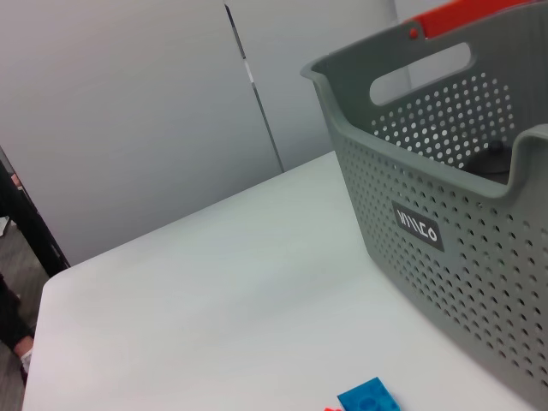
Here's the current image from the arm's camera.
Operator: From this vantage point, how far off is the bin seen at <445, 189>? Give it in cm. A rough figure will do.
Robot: approximately 28 cm
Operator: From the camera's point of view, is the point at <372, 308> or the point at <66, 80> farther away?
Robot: the point at <66, 80>
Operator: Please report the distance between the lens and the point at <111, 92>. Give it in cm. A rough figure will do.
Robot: approximately 77 cm
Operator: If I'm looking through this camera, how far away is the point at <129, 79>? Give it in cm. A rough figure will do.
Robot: approximately 77 cm
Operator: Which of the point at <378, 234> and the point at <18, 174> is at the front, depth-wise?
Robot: the point at <378, 234>
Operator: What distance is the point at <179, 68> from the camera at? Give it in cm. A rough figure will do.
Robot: approximately 77 cm
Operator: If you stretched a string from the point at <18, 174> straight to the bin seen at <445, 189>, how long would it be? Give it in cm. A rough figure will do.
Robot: approximately 71 cm
